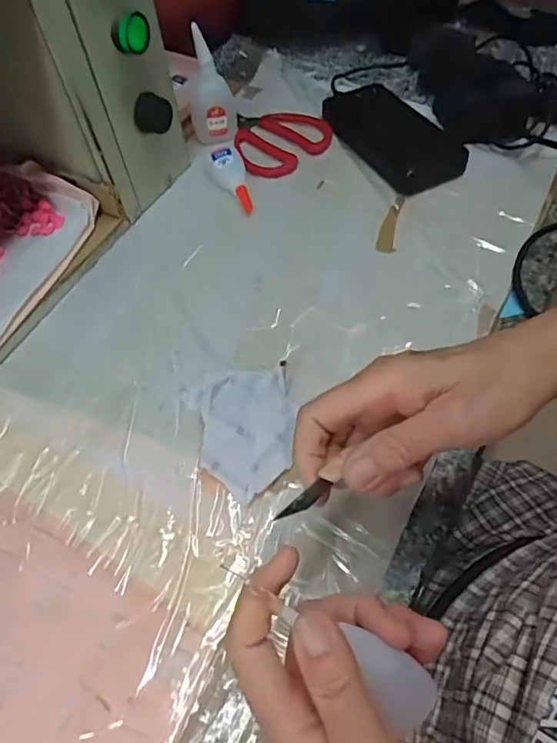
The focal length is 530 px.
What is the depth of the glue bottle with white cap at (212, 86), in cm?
51.7
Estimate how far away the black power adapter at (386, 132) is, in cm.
52.2
